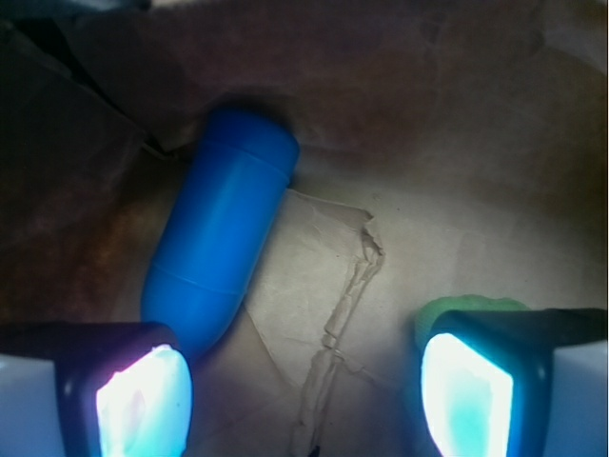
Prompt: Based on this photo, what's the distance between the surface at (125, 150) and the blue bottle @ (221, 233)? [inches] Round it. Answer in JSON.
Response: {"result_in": 2}

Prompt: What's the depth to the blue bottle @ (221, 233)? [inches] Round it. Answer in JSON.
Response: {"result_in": 4}

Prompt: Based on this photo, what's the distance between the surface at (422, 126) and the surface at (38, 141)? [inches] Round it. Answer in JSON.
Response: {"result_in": 5}

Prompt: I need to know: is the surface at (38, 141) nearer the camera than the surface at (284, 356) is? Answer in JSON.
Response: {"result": true}

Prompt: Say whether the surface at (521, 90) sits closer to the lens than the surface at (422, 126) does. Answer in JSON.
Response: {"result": true}

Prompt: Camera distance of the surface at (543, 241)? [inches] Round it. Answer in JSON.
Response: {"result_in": 5}

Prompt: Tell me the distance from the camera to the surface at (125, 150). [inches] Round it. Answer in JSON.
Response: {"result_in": 4}

